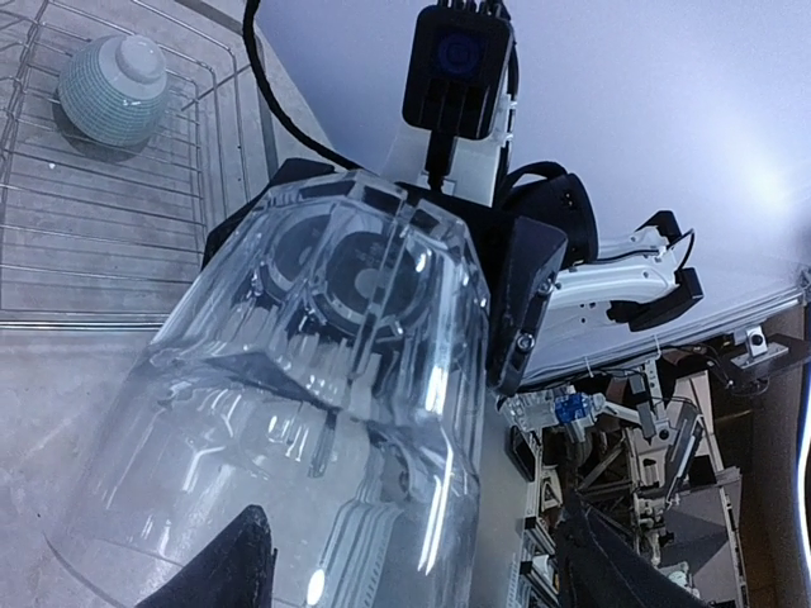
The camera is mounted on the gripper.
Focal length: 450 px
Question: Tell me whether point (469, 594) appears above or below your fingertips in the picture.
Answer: below

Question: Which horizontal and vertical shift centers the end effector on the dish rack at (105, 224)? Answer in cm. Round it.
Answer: left 25 / up 1

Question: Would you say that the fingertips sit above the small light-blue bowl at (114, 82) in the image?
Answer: no

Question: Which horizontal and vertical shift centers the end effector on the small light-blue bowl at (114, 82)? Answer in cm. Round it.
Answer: left 23 / up 13

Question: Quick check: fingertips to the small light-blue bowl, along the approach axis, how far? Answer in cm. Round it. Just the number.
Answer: 26

